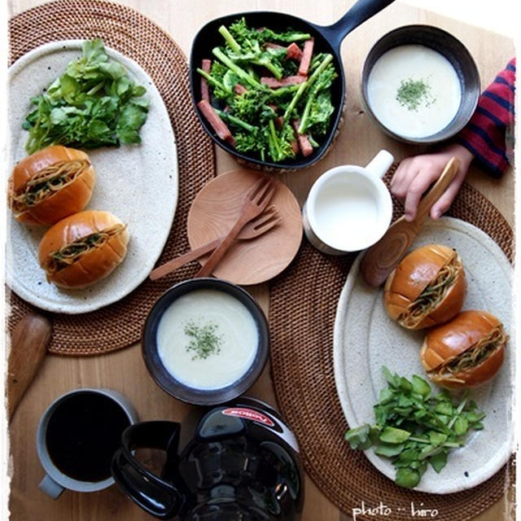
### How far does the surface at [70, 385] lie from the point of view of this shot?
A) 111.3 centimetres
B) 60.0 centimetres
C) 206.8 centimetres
A

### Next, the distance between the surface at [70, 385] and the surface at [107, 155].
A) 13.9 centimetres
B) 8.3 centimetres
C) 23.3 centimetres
C

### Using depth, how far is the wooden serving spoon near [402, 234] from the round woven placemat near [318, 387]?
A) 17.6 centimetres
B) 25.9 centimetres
A

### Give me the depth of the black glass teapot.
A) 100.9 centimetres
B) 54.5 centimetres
A

